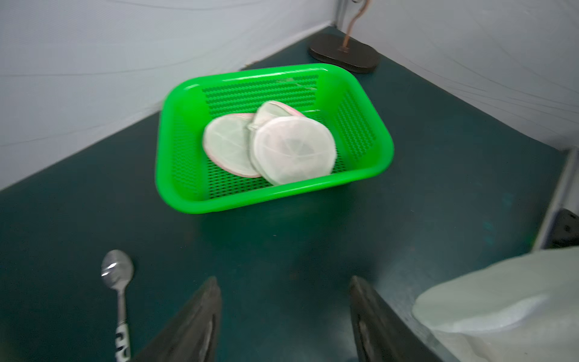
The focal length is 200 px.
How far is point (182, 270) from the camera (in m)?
0.32
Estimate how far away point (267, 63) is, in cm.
59.3
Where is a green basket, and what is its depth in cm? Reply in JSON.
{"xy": [320, 89], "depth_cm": 45.9}
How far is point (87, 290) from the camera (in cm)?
29.6
